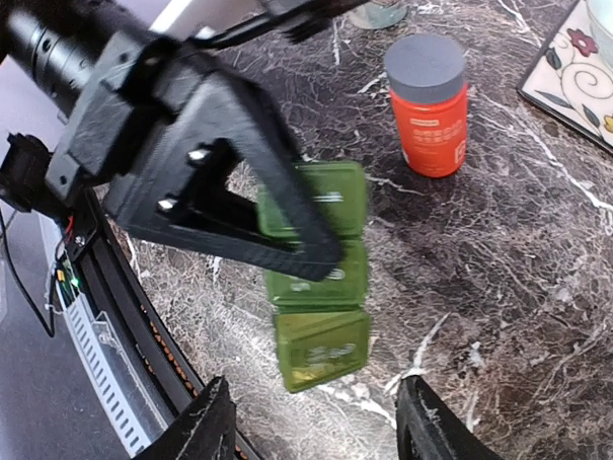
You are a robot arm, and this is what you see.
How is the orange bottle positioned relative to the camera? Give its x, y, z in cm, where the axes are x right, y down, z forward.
(7.2, -6.3, 20.2)

